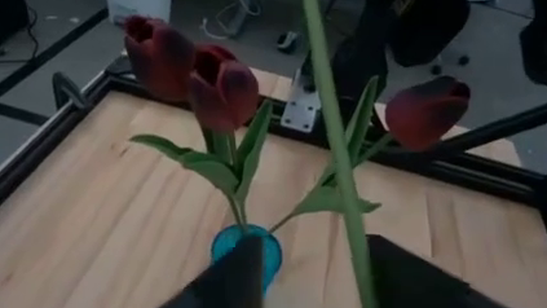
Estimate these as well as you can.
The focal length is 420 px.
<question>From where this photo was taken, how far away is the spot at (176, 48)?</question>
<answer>7.5 in</answer>
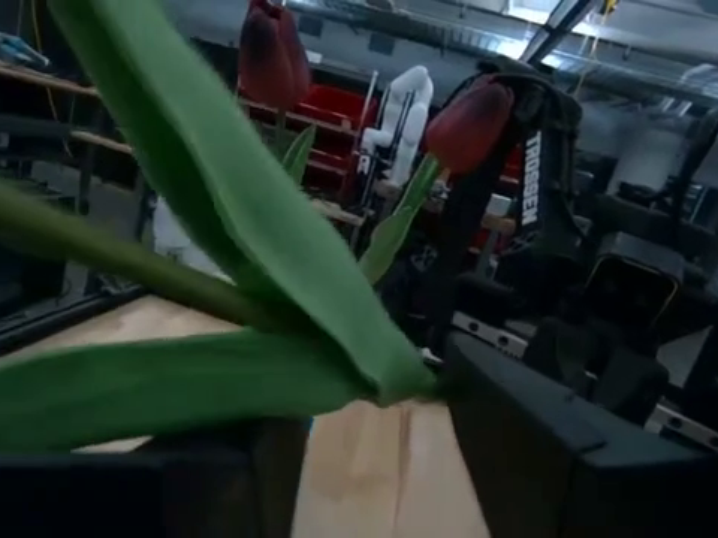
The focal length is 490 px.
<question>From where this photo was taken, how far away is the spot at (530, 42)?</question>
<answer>180.0 in</answer>
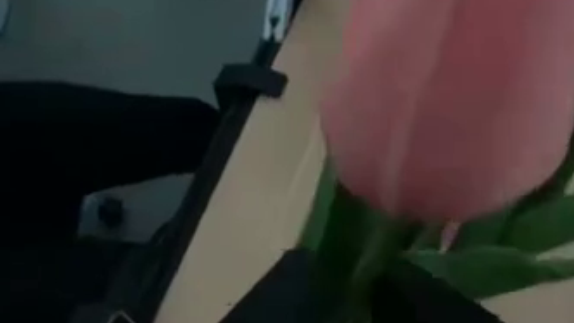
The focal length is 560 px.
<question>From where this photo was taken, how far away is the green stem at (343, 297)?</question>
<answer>4.1 in</answer>
